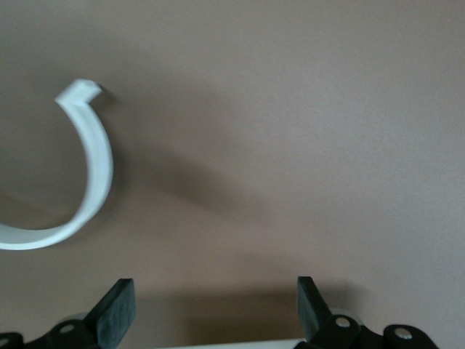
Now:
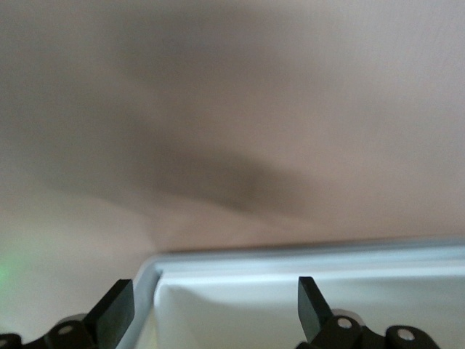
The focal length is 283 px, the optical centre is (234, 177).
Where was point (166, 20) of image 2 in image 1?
[207, 326]
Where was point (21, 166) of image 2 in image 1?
out of view
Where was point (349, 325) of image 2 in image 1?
on the gripper
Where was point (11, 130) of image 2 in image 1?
out of view
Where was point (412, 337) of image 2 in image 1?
on the gripper
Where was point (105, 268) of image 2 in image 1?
out of view
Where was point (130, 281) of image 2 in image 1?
on the gripper
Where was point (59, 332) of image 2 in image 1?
on the gripper
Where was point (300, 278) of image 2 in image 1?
on the gripper
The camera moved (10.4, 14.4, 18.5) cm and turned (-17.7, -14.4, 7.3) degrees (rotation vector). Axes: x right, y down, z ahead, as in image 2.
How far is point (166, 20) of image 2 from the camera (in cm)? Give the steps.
Same point in image 1: (207, 326)
Lens distortion: small
Without the rotation = (207, 326) rotated by (17.7, 14.4, -7.3) degrees = (290, 226)
Parallax in y = 226 − 20 = 206 px
Pixels from centre = 226 − 177 = 49 px
Depth = (focal length × move down − pixels from centre × move ahead) / parallax = (283 × 14.4 − 49 × 18.5) / 206 = (4075.2 − 906.5) / 206 = 3168.7 / 206 = 15.4 cm
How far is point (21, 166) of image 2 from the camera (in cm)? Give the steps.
Same point in image 1: out of view, so can't triangulate
Depth ≈ 22.4 cm
